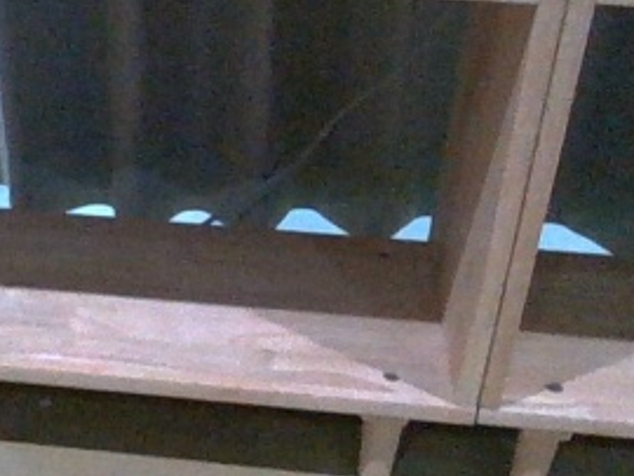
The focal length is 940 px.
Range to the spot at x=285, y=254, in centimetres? About 96.5 centimetres
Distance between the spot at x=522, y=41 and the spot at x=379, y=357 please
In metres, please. About 0.306 metres
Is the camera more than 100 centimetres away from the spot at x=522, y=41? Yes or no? No
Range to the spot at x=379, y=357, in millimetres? About 815 millimetres
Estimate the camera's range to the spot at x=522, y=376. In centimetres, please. About 79.4 centimetres
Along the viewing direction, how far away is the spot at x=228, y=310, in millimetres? About 868 millimetres
